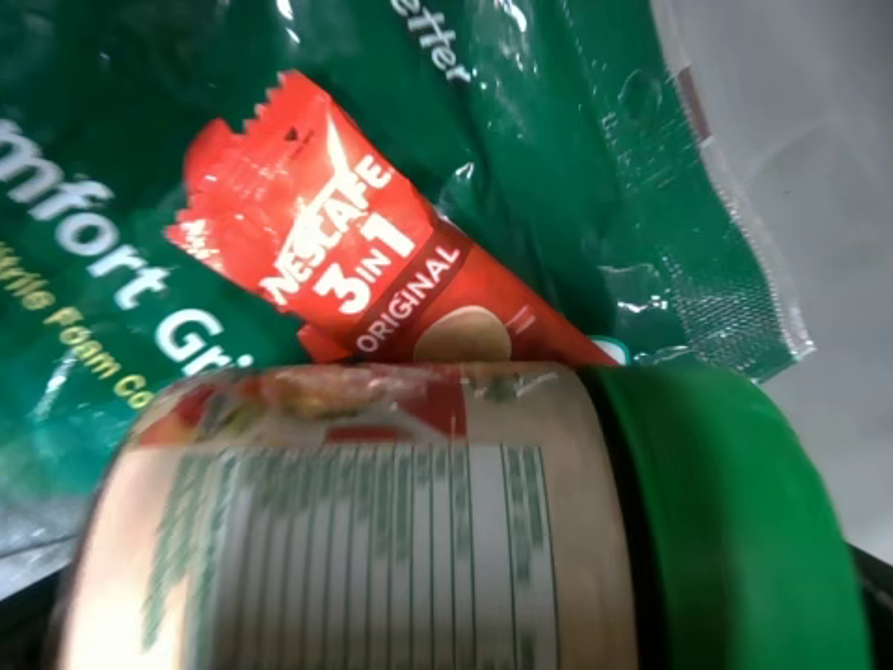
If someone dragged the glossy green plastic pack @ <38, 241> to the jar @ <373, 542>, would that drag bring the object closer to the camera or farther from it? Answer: closer
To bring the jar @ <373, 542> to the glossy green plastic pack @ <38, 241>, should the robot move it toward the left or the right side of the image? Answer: left
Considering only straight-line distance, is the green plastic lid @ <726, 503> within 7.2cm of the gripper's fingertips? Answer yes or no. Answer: yes
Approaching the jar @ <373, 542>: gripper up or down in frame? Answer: up
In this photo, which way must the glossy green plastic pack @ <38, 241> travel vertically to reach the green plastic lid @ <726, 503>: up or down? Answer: down
